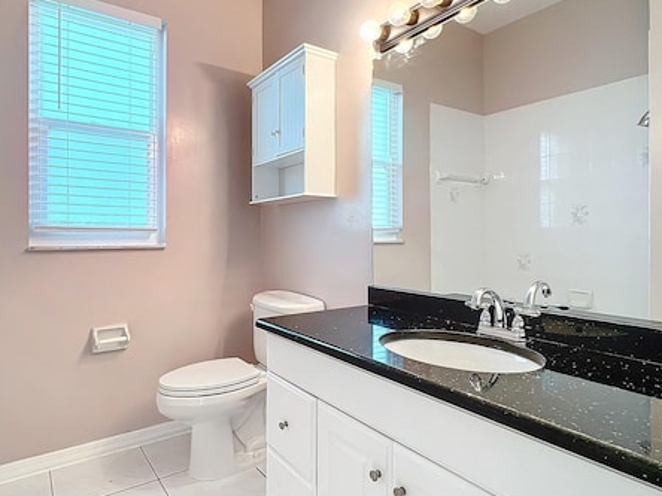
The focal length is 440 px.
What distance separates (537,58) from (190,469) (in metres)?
2.13

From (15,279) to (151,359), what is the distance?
0.75m

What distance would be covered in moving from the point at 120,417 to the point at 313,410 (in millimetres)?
1431

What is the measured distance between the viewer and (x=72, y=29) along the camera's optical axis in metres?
2.02

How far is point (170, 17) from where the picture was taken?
88.9 inches

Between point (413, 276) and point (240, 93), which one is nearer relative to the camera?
point (413, 276)

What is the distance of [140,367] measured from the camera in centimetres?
224

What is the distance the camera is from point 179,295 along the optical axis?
2348 millimetres

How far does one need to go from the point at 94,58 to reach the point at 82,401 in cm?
170

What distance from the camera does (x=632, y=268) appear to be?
1133 mm

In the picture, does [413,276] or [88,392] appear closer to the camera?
[413,276]

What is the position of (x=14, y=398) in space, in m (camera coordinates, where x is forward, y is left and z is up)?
(1.91, 1.43, -0.68)

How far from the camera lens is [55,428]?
6.64ft

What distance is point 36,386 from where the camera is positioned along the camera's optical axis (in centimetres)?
196

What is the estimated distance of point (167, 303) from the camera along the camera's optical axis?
90.8 inches

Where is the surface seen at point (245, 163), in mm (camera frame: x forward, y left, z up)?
(2575, 523, 515)

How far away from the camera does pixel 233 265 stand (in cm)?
255

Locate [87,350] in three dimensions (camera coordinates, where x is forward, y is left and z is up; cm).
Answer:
(209, 120, -50)

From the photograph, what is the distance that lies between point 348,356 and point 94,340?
5.07 ft

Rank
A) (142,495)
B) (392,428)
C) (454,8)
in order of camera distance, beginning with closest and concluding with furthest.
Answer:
(392,428), (454,8), (142,495)

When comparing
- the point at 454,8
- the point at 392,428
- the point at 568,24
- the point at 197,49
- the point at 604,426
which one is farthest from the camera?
the point at 197,49

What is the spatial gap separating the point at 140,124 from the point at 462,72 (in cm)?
163

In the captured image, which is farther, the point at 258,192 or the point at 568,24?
the point at 258,192
